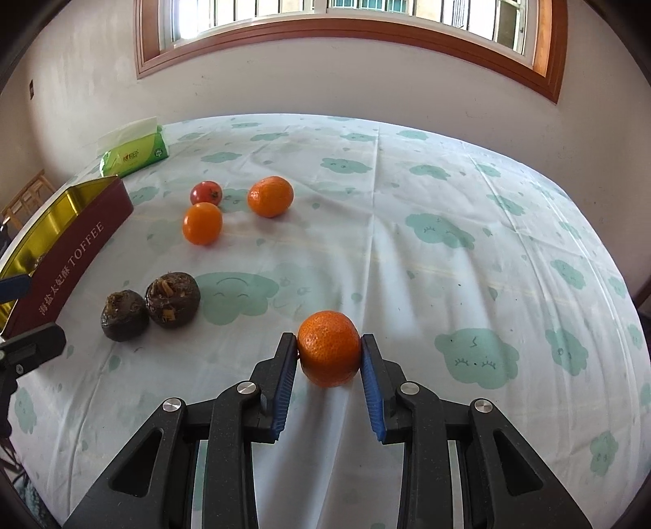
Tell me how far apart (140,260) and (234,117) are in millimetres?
480

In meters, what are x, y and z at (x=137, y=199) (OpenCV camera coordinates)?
(-0.252, -0.102, 0.254)

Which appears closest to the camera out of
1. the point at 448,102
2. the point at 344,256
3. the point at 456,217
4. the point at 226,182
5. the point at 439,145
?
the point at 344,256

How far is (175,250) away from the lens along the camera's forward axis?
19.1 cm

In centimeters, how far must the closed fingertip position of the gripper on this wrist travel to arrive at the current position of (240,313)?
6.3

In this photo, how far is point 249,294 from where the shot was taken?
0.540 feet

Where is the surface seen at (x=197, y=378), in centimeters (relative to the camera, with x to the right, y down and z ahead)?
(-7.5, 6.0, 12.4)

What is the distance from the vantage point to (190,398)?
0.115 m

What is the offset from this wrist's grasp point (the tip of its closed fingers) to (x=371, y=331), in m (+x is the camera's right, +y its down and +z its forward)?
(0.026, -0.003, 0.019)

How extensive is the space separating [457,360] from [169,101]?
1.159m

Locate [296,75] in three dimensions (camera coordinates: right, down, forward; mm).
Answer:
(-91, -603, 574)

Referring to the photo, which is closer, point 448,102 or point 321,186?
point 321,186

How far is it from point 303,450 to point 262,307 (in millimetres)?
92

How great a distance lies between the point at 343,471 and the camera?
0.313 feet

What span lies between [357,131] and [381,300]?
1.222 feet

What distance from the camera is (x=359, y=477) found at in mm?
93

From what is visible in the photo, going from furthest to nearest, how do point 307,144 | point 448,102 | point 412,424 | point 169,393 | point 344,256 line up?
point 448,102, point 307,144, point 344,256, point 169,393, point 412,424

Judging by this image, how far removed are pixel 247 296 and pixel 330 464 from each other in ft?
0.382

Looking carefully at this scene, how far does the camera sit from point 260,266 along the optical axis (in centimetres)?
18.1

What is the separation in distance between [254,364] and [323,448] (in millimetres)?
60

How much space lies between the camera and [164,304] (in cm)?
13.2

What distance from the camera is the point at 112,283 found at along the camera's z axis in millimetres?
164

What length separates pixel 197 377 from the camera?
0.407ft

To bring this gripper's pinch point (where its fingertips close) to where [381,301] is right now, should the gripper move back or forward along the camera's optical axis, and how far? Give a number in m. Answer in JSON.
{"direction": "forward", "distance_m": 0.034}

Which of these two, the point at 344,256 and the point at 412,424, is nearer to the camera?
the point at 412,424

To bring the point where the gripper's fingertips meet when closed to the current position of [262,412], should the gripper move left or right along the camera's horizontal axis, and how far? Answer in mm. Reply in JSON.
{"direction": "left", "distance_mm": 21}

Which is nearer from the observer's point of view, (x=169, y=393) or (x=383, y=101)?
(x=169, y=393)
